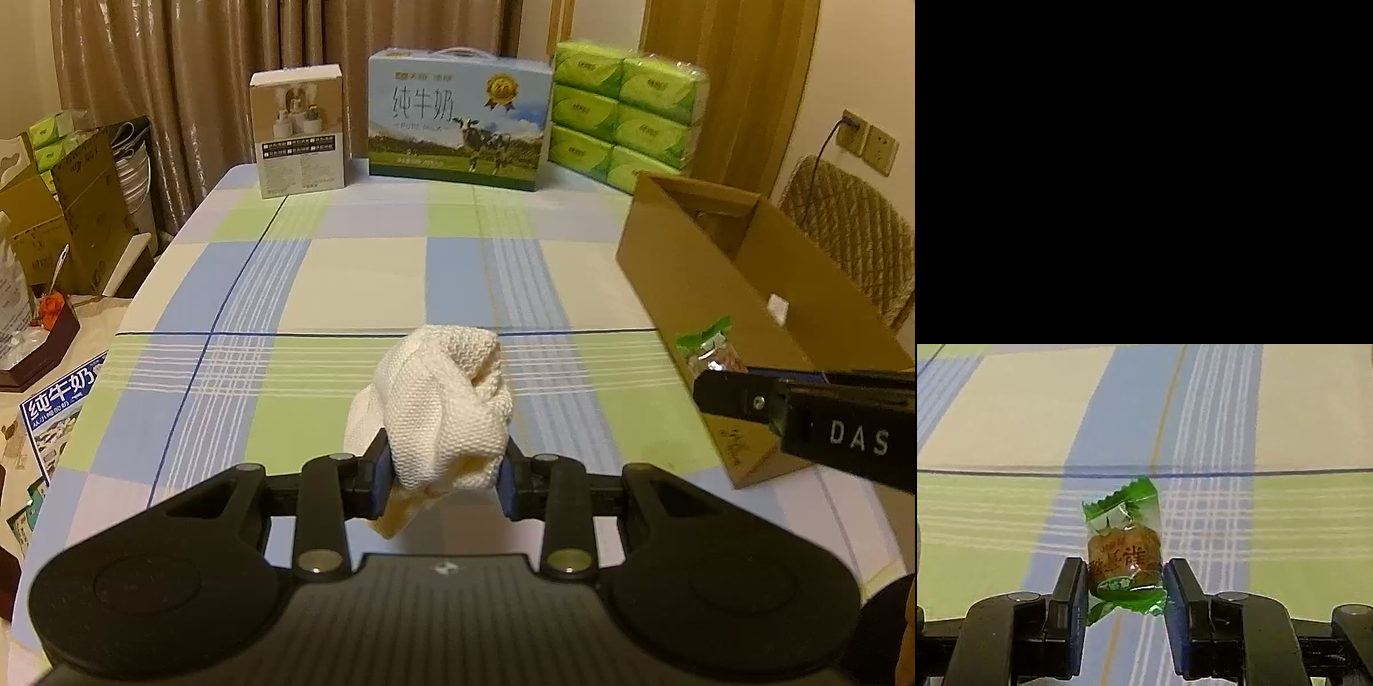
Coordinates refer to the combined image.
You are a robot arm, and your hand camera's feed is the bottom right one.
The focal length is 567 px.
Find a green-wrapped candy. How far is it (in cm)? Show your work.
Location: (1124, 554)
Edge pixels: (1086, 552), (1161, 548)
Size in pixels = √((1161 - 1086)² + (552 - 548)²) = 75 px
Real size ≈ 2.0 cm
Distance = focal length · real size / size in pixels = 567 · 2.0 / 75 = 15.1 cm
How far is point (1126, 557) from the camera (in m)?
0.143
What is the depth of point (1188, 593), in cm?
11.3
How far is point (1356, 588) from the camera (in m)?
0.314
